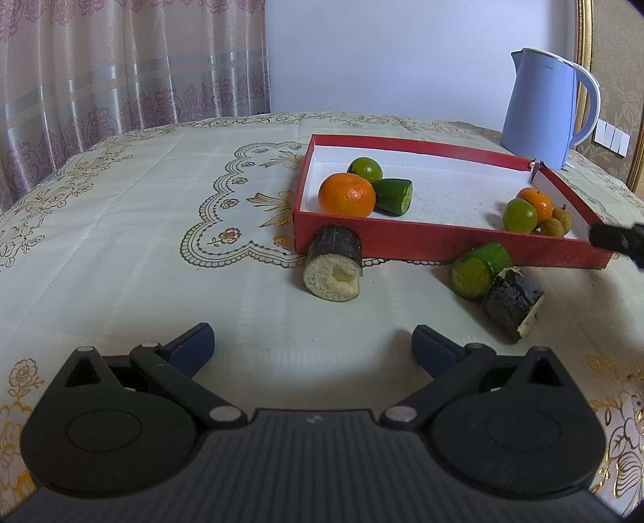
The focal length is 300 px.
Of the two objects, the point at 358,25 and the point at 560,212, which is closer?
the point at 560,212

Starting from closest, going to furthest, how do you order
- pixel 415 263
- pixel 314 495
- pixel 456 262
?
pixel 314 495 < pixel 456 262 < pixel 415 263

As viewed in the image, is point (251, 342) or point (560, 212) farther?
point (560, 212)

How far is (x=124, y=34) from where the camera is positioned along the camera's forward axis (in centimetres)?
53.4

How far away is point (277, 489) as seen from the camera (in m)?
0.039

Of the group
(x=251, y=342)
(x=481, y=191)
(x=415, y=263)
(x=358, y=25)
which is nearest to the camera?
(x=251, y=342)

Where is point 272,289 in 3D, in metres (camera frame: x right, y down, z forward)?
(-0.026, 0.021, 0.178)

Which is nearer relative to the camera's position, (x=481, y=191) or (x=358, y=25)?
(x=481, y=191)

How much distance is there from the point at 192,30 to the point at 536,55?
0.951 metres

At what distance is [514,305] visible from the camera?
13.6cm

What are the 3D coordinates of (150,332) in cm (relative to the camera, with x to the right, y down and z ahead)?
(-9.2, 4.4, 14.7)

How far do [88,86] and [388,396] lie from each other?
0.899m

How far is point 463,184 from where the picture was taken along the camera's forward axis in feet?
0.992

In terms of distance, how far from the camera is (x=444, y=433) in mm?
50

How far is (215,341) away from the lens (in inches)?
5.76

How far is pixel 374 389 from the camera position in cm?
12.6

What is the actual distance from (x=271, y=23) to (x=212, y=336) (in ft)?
4.239

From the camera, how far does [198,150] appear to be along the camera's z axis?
0.390 meters

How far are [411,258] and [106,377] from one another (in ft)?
0.605

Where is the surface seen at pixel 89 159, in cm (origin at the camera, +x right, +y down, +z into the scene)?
(-41.3, -17.5, 41.5)

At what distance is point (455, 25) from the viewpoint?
736 millimetres

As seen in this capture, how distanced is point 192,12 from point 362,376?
107.4 cm

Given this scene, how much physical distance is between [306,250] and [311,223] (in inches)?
0.90
